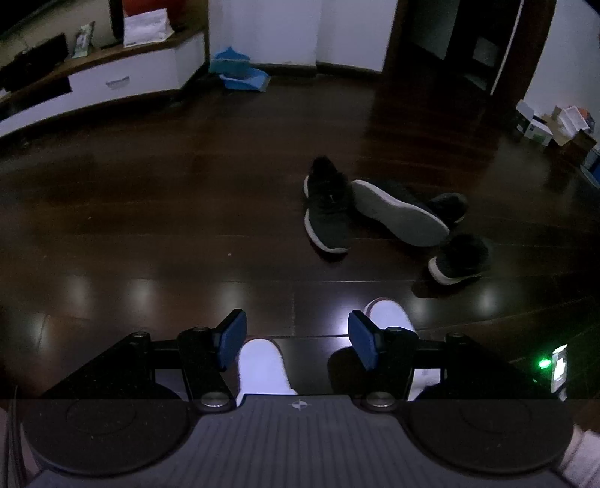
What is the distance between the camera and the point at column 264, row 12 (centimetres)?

101.4 cm

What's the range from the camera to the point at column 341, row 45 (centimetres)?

124.9 cm

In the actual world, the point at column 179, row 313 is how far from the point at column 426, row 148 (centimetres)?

101.4 cm

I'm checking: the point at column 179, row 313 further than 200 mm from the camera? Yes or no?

Yes

